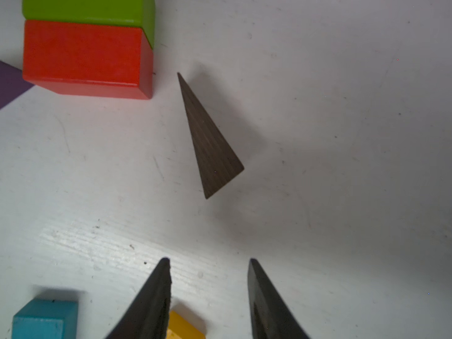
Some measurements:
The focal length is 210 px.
**how far ahead along the gripper direction is the brown wedge near (209, 142)
Measure in cm. Number only.**
4.7

**What's the planar correction from the current tool axis to the brown wedge near (209, 142), in cm? Number only. Use signs: + is right and down.**
0.2, -4.0

